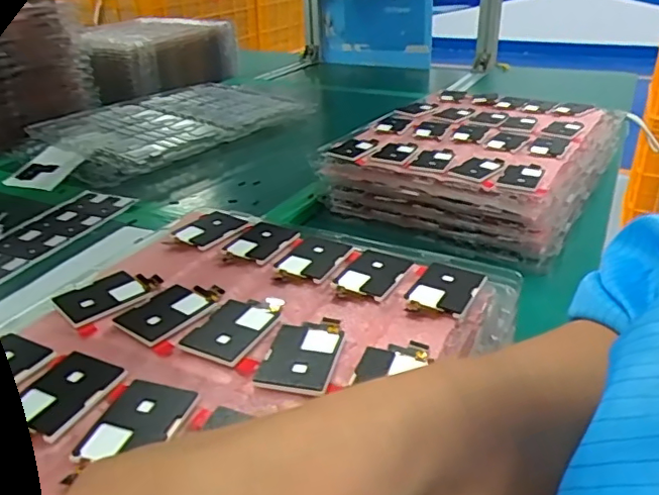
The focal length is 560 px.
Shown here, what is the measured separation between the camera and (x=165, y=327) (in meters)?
0.31

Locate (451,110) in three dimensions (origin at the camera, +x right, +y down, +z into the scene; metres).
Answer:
(0.154, -0.172, 0.711)

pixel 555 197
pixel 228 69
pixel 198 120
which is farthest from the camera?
pixel 228 69

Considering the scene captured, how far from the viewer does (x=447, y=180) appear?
529 millimetres

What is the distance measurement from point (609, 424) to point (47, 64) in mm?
869

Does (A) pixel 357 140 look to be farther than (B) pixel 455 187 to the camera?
Yes

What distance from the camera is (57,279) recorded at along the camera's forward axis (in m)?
0.49

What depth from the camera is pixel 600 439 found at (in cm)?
15.2

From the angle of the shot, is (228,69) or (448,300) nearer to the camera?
(448,300)

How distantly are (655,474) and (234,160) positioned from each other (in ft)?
2.20

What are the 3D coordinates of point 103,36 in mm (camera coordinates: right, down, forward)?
(-375, -349, 938)

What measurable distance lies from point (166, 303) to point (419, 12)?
1127mm

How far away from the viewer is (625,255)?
10.91 inches

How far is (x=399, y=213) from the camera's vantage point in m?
0.58

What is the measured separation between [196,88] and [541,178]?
0.60 metres

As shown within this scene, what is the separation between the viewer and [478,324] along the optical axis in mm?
324

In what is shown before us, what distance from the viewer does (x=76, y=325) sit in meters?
0.31

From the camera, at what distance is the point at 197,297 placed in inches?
12.96

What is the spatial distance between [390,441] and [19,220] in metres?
0.54

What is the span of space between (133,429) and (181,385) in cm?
3.9

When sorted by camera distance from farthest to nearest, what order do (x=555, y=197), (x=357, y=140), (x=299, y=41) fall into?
1. (x=299, y=41)
2. (x=357, y=140)
3. (x=555, y=197)

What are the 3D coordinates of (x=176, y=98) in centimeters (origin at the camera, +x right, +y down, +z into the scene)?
(-23.2, -22.6, 85.7)

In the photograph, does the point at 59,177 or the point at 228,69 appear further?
the point at 228,69
